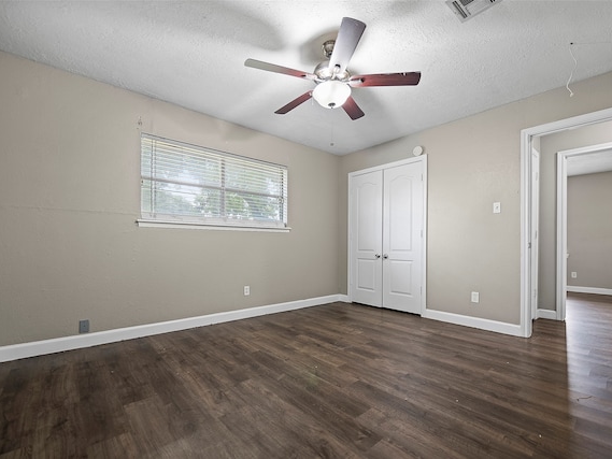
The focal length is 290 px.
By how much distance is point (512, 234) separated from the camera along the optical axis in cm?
306

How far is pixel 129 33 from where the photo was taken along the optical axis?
2256mm

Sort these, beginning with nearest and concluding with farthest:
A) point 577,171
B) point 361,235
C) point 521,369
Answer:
point 521,369 → point 361,235 → point 577,171

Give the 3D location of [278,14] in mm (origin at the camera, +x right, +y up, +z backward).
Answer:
(-187, 1488, -1993)

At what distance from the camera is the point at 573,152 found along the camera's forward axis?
12.4 feet

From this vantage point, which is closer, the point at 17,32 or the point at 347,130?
the point at 17,32

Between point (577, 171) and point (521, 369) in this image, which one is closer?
point (521, 369)

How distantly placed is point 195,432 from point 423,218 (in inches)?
137

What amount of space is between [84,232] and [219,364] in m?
1.83

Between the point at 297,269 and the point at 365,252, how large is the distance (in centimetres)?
117

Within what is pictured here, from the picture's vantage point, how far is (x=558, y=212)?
150 inches

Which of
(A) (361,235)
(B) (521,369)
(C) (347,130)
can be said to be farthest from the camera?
(A) (361,235)

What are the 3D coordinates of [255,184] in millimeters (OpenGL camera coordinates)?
(-698, 636, -4070)

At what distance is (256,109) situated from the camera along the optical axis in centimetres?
340

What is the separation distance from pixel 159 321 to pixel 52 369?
962 millimetres

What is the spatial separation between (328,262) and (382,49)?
3.33m

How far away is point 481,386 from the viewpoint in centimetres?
191

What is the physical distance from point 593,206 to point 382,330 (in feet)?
21.0

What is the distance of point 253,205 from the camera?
404cm

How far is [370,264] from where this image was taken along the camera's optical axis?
4629 millimetres

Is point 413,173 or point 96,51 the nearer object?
point 96,51

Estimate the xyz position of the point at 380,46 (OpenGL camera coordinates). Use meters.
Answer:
(0.60, 1.46, -2.26)

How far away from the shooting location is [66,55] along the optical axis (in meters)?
2.54
